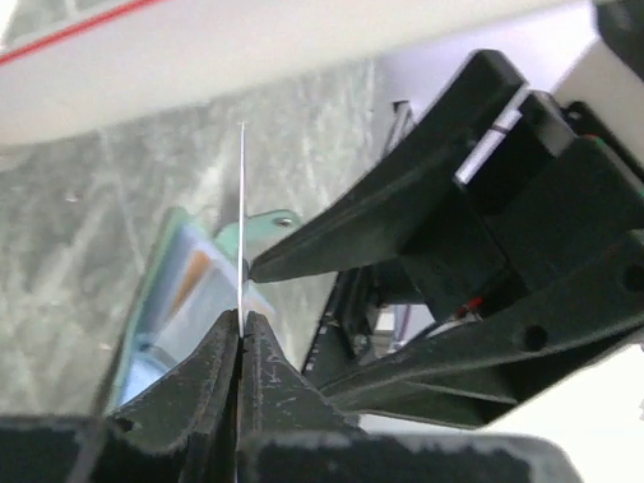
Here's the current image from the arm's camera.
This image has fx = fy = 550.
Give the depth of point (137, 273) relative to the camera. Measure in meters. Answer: 0.261 m.
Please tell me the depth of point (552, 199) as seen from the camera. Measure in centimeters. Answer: 19.4 cm.
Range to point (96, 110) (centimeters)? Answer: 11.8 cm.
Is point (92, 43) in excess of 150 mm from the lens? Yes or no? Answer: No.
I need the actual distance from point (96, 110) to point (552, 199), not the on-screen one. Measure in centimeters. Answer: 14.9 cm.
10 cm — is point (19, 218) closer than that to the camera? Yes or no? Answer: No.
